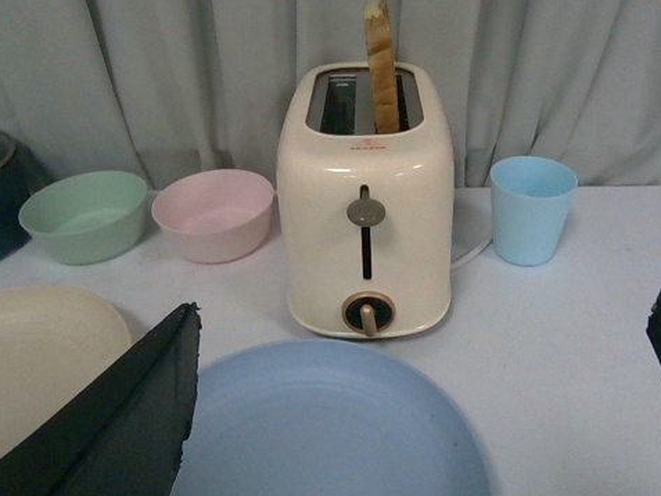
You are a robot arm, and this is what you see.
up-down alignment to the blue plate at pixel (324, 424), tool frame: Down: 10 inches
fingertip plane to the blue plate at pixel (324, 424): 6 inches
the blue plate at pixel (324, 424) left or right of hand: Left
